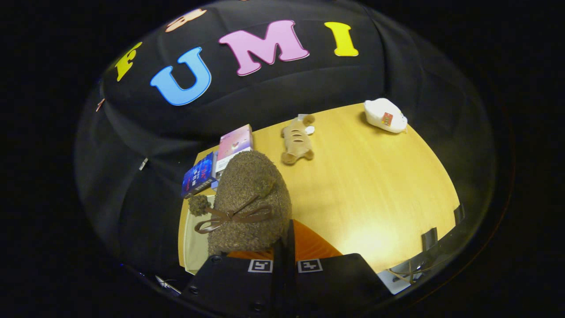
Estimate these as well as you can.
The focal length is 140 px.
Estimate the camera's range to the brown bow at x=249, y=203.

About 11.8 cm from the camera.

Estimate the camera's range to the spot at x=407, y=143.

About 41.8 cm from the camera.

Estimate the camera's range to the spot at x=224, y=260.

About 6.2 cm from the camera.

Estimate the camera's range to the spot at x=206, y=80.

About 49.4 cm from the camera.

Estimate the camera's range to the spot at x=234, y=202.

About 11.9 cm from the camera.

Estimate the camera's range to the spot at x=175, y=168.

About 86.6 cm from the camera.

